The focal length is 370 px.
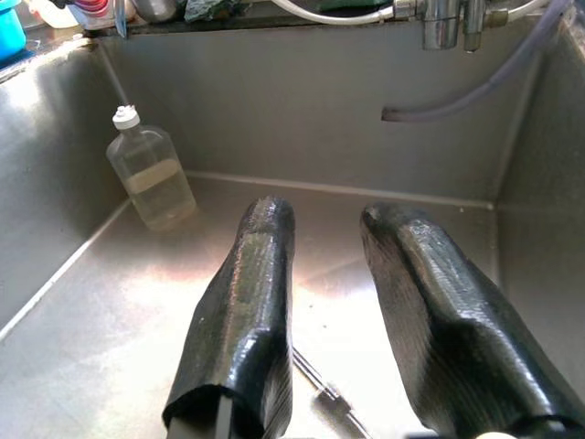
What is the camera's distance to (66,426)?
326mm

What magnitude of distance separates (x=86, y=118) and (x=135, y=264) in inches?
7.99

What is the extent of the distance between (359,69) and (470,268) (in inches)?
14.25

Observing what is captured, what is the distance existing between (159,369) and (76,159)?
0.957ft

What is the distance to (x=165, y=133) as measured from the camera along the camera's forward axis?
1.501ft

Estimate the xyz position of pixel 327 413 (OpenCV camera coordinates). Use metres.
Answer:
(0.029, 0.167, 0.302)

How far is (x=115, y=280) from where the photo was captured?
0.450 m

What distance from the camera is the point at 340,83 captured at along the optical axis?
15.87 inches

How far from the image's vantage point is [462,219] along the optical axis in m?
0.428

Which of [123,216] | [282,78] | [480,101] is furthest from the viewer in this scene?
[123,216]

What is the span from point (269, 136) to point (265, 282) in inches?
17.39

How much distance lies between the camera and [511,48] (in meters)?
0.323

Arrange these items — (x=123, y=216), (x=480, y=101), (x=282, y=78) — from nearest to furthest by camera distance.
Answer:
(x=480, y=101)
(x=282, y=78)
(x=123, y=216)

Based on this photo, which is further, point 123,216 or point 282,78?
point 123,216

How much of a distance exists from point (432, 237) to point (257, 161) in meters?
0.468

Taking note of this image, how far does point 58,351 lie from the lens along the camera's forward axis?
38.5 centimetres

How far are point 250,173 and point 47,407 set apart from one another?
36.0 centimetres

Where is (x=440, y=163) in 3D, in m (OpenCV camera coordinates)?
(0.171, -0.059, 0.421)

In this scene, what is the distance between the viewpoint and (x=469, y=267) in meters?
0.064

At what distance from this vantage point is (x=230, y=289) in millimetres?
62

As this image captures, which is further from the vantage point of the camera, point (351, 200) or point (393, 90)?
point (351, 200)

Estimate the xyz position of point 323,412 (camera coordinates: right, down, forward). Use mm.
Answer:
(25, 167, 302)
